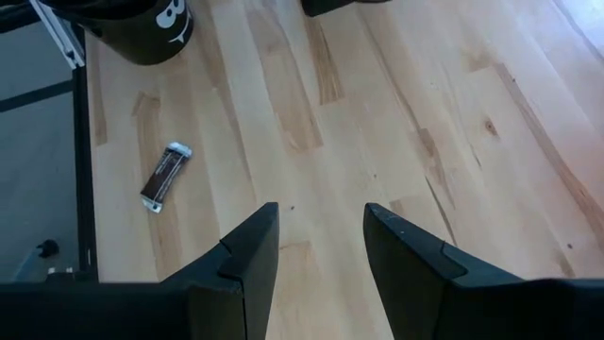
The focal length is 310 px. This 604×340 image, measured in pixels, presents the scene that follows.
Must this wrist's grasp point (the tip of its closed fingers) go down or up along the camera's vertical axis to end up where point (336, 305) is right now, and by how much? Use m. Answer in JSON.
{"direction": "down", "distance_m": 0.110}

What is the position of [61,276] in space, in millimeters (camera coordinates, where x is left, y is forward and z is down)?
(232, 296, 103)

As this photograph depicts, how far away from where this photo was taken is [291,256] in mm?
309

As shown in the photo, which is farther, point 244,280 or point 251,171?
point 251,171

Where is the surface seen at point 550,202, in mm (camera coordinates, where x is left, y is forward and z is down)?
(-241, 292, 31)

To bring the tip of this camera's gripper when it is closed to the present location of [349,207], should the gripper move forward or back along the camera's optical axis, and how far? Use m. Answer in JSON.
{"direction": "forward", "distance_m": 0.207}

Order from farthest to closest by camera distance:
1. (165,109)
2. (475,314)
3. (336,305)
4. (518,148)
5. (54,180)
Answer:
(54,180) > (165,109) > (518,148) > (336,305) > (475,314)

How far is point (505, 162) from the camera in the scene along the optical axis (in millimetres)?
309

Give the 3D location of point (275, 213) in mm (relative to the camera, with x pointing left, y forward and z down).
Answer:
(8, 97, 14)

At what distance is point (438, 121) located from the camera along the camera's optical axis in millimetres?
331

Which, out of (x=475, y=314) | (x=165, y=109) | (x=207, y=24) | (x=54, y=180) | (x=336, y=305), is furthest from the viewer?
(x=54, y=180)

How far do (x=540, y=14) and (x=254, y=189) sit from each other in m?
0.386

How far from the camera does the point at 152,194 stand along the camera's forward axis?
337 mm

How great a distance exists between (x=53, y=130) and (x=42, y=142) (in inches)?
2.73

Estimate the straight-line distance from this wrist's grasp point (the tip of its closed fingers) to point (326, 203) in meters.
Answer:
0.213

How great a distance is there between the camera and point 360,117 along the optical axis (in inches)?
13.55

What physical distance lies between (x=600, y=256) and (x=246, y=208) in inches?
13.15

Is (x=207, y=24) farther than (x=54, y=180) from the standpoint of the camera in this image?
No

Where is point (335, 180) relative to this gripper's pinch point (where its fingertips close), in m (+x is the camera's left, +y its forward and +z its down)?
(-0.027, 0.217, -0.007)

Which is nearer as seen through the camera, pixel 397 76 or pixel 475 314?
pixel 475 314

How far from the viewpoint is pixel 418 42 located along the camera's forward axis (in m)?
0.363

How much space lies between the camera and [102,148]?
376 mm

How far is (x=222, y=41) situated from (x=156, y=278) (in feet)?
0.979

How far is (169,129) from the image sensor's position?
0.372 metres

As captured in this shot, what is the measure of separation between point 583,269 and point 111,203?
0.481 metres

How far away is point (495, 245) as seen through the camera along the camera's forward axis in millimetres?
287

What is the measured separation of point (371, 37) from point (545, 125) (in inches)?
8.31
